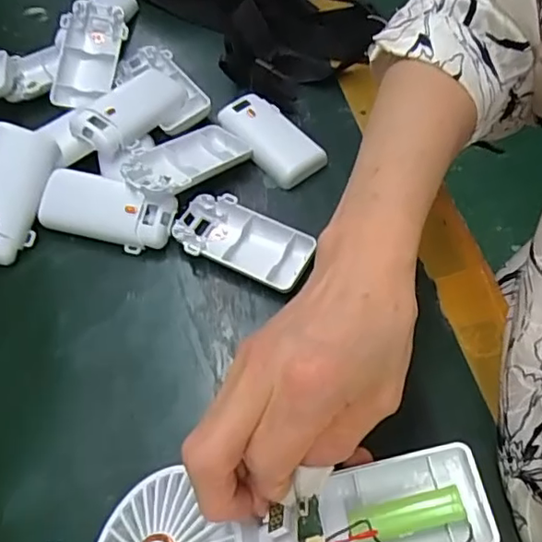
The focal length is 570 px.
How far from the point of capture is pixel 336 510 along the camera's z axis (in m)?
0.251

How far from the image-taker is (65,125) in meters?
0.434

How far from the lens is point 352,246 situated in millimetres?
254

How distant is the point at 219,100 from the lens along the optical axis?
46.0 centimetres

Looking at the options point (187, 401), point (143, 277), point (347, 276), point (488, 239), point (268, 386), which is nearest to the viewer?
point (268, 386)

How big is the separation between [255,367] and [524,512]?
0.548 feet

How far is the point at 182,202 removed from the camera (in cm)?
41.6

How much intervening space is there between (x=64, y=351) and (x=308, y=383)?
0.704ft

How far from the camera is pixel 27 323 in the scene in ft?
1.243

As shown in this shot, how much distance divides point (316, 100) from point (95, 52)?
0.649 ft

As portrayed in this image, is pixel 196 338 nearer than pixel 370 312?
No

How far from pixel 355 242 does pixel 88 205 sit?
22.7cm

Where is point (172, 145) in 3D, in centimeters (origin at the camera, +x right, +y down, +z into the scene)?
(-7.2, -9.4, 42.9)

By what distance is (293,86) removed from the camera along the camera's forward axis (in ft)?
1.539

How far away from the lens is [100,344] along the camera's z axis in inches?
14.47

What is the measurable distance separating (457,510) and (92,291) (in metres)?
0.265

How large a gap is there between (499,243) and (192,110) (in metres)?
1.045

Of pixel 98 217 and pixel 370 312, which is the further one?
pixel 98 217

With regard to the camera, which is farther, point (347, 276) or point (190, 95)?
point (190, 95)

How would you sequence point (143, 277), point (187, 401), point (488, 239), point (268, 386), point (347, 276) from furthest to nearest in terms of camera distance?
point (488, 239)
point (143, 277)
point (187, 401)
point (347, 276)
point (268, 386)

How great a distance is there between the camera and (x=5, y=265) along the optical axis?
1.345 ft

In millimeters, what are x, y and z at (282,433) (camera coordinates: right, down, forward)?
(5, 61, 214)

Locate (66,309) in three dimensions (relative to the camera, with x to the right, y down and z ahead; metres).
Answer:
(-0.132, 0.025, 0.382)
